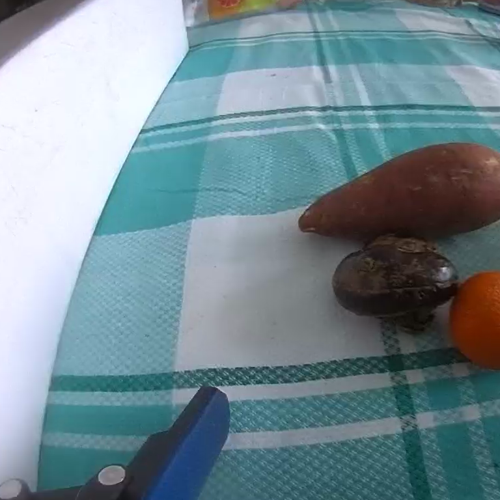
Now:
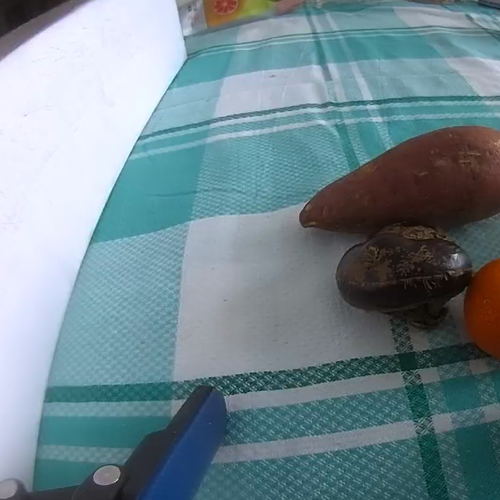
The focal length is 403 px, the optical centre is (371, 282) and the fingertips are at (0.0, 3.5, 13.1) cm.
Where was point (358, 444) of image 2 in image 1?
[348, 437]
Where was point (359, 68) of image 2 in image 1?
[359, 71]
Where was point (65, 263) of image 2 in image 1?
[69, 255]
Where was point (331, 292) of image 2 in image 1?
[326, 295]
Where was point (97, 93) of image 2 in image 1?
[103, 87]
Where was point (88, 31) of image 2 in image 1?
[96, 26]
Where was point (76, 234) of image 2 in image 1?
[80, 226]
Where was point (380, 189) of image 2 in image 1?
[376, 200]
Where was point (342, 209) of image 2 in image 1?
[339, 217]
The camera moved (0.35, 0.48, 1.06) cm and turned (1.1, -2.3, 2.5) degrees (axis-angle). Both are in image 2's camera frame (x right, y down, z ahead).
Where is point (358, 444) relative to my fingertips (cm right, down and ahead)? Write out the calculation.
Same point in image 1: (348, 437)
Lens distortion: small
Without the rotation = (348, 437) rotated by (-1.1, 2.3, -2.5) degrees = (371, 446)
Disparity in x = 371 − 358 = 13 px
Pixels from centre = 371 − 371 = 0 px
Depth = (focal length × move right − pixels from centre × move ahead) / disparity = (403 × 0.35 − 0 × 1.06) / 13 = (141.05 − 0) / 13 = 141.05 / 13 = 10.9 cm
Right of the camera ≈ -0.4 cm
Down from the camera ≈ 4.6 cm
From the fingertips = (right, down, depth) − fingertips = (-0.4, 4.6, 10.9) − (0.0, 3.5, 13.1) = (-0.4, 1.1, -2.2) cm
Between the fingers? yes
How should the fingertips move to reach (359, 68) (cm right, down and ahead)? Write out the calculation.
Same point in image 1: (359, 71)
Lens distortion: too large to triangulate
Depth by eye ≈ 27.3 cm
Right of the camera ≈ -0.9 cm
Down from the camera ≈ -16.1 cm
From the fingertips = (right, down, depth) − fingertips = (-0.9, -16.1, 27.3) − (0.0, 3.5, 13.1) = (-0.9, -19.6, 14.2) cm
Between the fingers? no
